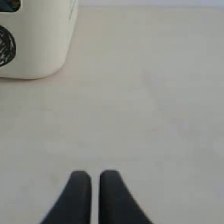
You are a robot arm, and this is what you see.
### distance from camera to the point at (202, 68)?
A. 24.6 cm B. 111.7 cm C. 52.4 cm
C

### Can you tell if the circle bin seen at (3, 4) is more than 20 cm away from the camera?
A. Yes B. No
A

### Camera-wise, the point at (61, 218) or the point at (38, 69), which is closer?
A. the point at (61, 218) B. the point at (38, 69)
A

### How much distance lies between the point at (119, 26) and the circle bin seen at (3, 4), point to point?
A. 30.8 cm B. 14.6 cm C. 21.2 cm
C

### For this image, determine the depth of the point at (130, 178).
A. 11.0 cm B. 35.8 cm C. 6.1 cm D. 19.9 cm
B

